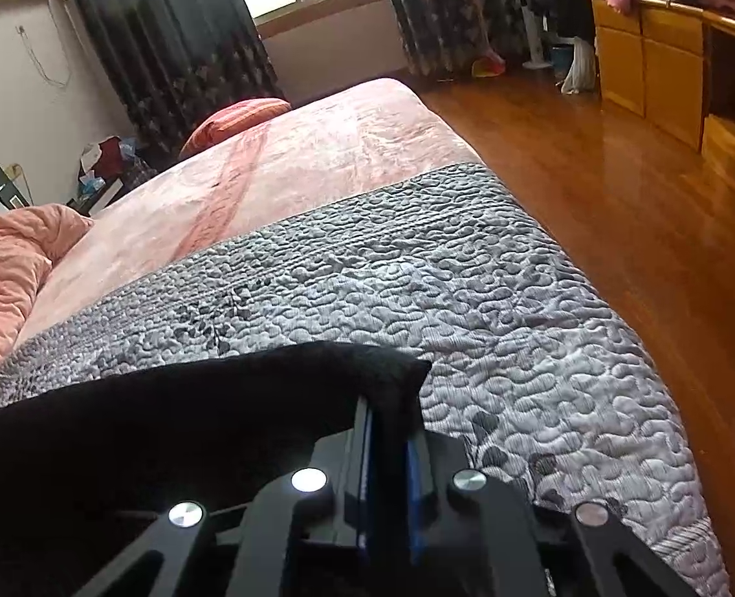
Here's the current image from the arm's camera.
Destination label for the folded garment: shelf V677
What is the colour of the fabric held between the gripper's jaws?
Black.
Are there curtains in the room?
Yes, there are.
Which one's further back, the wooden floor at <710, 246> or the surface at <667, 204>?
the surface at <667, 204>
From the viewpoint of this shot, is the grey quilt at <451, 298> under 950 millimeters away? Return a boolean.
true
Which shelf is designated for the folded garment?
The folded garment is designated for shelf V677.
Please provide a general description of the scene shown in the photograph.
The photograph shows a bedroom with a bed covered by bedding in different colours. A gripper holding a piece of fabric is visible in the foreground. Curtains hang near the far wall, and wooden furniture stands on the right.
